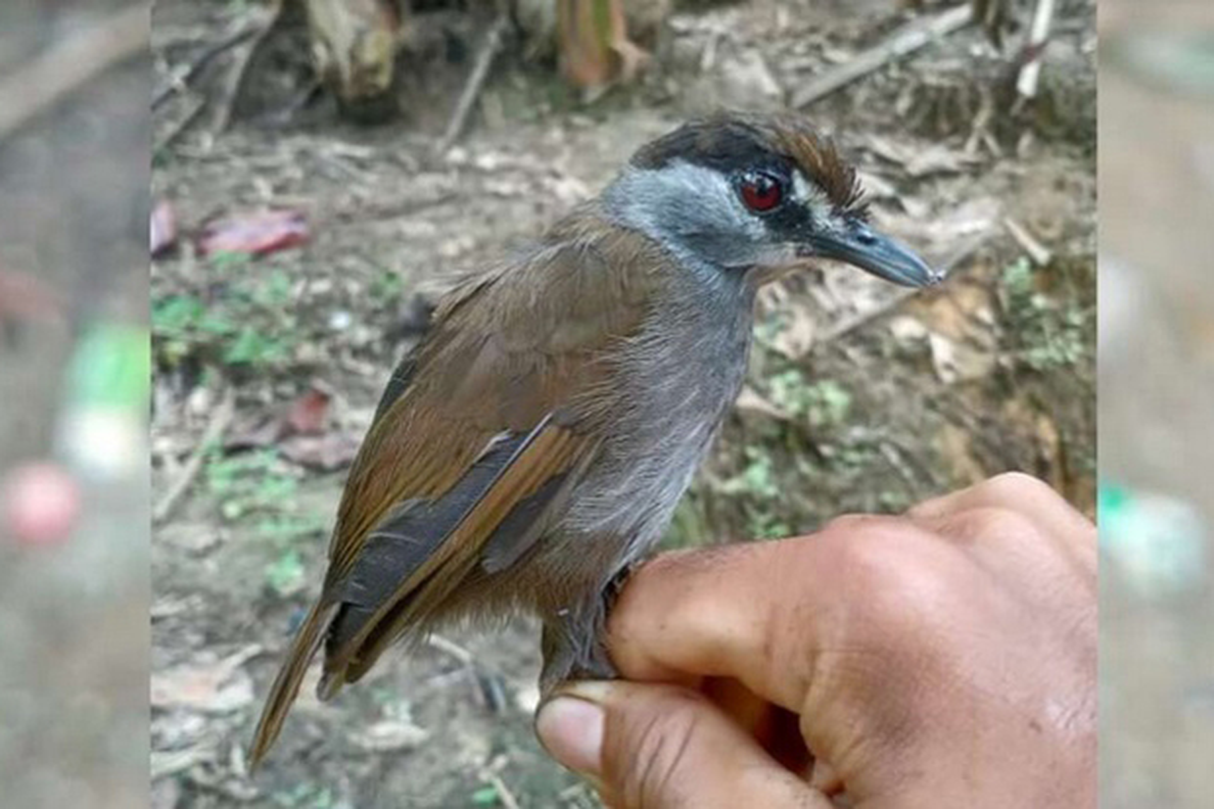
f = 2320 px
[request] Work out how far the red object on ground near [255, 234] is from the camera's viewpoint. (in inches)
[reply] about 44.0 inches
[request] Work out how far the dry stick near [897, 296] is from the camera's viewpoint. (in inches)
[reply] about 45.0 inches
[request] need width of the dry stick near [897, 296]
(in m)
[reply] about 0.007 metres
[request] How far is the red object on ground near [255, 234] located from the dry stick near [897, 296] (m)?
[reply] about 0.316 metres
